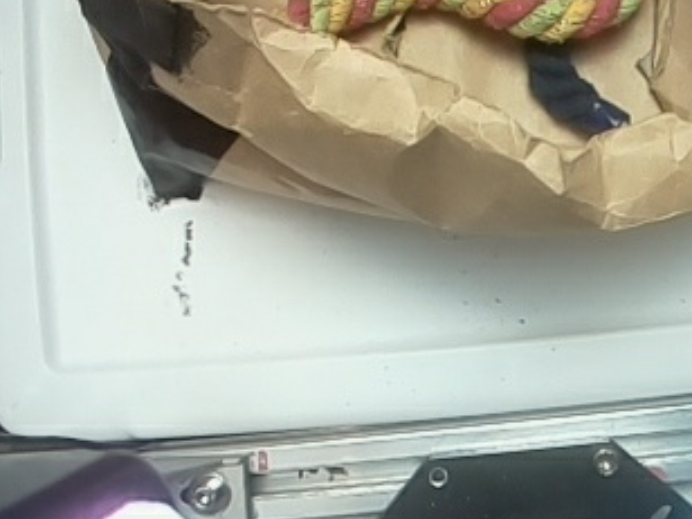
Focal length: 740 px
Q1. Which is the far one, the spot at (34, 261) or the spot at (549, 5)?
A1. The spot at (34, 261).

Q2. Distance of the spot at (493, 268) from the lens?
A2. 11.1 in.

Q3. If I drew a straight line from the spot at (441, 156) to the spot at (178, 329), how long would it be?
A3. 6.1 in.

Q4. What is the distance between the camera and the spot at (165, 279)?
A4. 11.9 in.

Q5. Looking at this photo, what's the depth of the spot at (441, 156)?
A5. 7.2 in.

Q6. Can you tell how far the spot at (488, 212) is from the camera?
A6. 7.7 in.

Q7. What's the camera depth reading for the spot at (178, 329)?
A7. 11.8 in.

